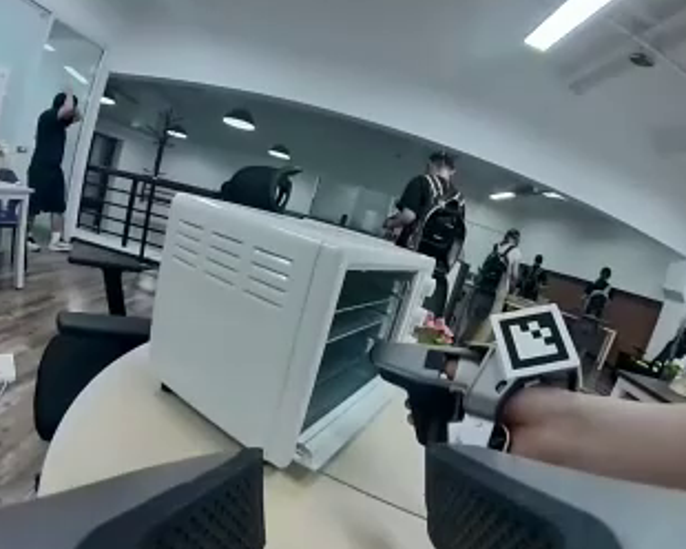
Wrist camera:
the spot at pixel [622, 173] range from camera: 3250 millimetres
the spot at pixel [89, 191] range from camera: 3908 millimetres
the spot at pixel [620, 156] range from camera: 3200 millimetres
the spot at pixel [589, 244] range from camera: 4275 millimetres
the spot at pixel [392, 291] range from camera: 619 millimetres
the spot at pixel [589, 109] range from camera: 3092 millimetres
